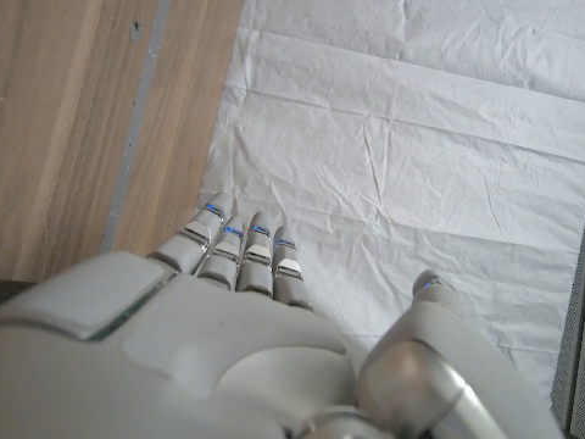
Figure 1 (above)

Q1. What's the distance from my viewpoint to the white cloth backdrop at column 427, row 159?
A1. about 55.3 cm

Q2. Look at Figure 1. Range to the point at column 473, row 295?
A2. about 56.0 cm

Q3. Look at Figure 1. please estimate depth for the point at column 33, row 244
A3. about 17.3 cm

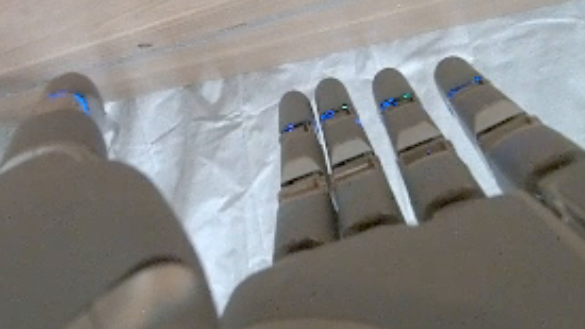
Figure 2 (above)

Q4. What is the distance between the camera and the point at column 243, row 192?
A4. about 68.5 cm

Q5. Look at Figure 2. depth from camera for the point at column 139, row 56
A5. about 44.2 cm

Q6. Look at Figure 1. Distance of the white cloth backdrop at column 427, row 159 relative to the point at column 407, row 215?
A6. about 11.7 cm

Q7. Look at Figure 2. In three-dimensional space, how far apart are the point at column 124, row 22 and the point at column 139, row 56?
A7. about 14.2 cm

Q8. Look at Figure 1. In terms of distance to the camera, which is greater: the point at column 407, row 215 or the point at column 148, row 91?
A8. the point at column 407, row 215

